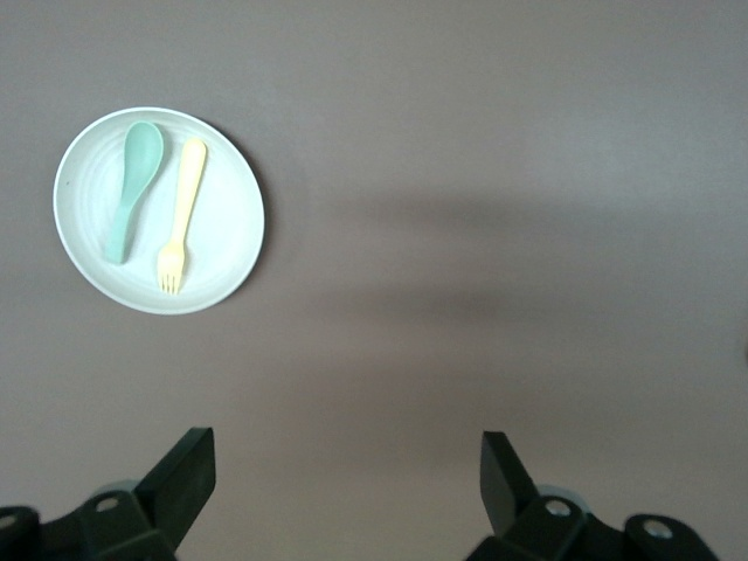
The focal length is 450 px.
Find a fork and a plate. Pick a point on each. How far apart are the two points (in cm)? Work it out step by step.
Fork: at (193, 152), depth ≈ 44.1 cm
Plate: at (227, 224), depth ≈ 46.5 cm
Offset across the image ≈ 7.2 cm
Depth offset = 46.5 - 44.1 = 2.4 cm
Straight-line distance = sqrt(offset across the image^2 + depth offset^2) = sqrt(7.2^2 + 2.4^2) = 7.6 cm
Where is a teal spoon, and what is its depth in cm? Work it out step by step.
Location: (144, 140)
Opposite edges: (123, 261), (148, 123)
Span in the image = sqrt((148 - 123)^2 + (261 - 123)^2) = 140 px
Real span ≈ 14.3 cm
Distance from the camera = focal length * real span / span in the image = 450 * 14.3 / 140 = 46.0 cm
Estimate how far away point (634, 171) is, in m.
0.480
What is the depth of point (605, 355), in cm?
52.9
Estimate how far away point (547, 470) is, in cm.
56.1
